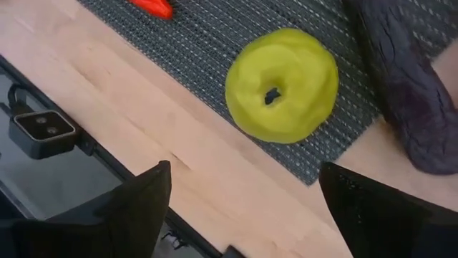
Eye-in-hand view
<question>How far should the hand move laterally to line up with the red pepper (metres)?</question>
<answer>0.062 m to the left</answer>
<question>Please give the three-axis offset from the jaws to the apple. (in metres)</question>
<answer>0.019 m to the right; 0.038 m up; 0.030 m forward</answer>
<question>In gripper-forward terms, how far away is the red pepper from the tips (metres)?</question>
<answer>0.119 m</answer>
